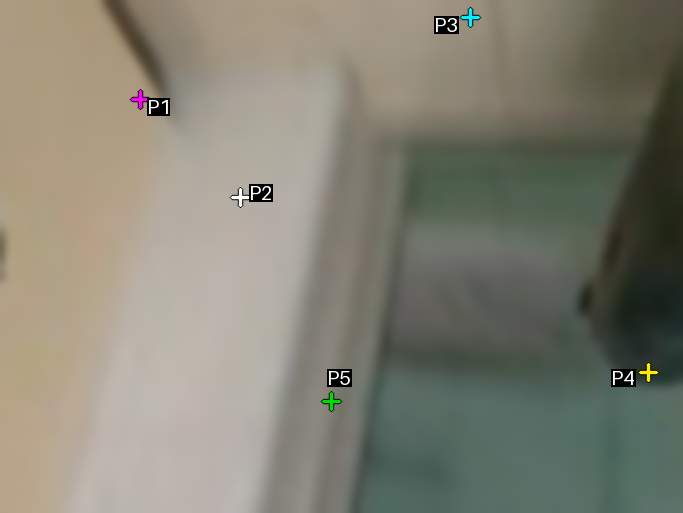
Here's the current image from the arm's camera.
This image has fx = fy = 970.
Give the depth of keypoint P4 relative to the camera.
approximately 9.3 cm
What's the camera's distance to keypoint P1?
approximately 113.6 cm
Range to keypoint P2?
approximately 111.5 cm
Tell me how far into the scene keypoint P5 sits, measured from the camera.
approximately 103.3 cm
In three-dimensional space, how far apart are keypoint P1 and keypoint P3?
approximately 37.8 cm
